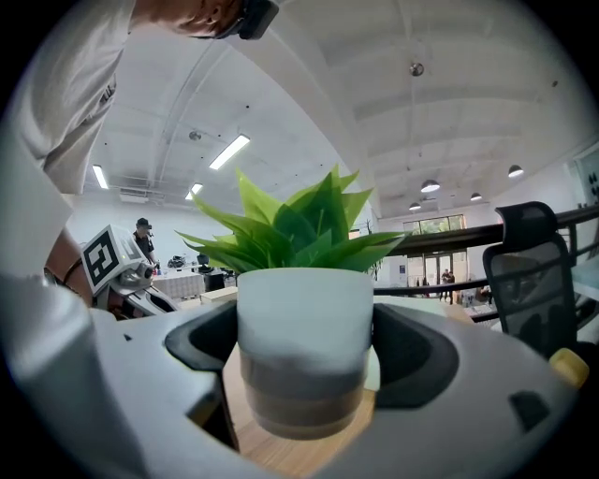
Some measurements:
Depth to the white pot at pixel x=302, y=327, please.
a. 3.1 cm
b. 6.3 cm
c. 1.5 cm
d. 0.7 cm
b. 6.3 cm
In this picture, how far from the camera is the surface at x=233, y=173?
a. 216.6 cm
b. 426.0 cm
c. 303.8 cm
b. 426.0 cm
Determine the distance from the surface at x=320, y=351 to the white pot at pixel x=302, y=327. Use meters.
0.017 m
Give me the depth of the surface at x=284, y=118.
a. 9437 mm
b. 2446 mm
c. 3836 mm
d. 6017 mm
b. 2446 mm
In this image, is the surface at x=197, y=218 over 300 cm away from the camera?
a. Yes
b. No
a. Yes
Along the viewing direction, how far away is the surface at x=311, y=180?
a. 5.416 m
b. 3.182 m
a. 5.416 m
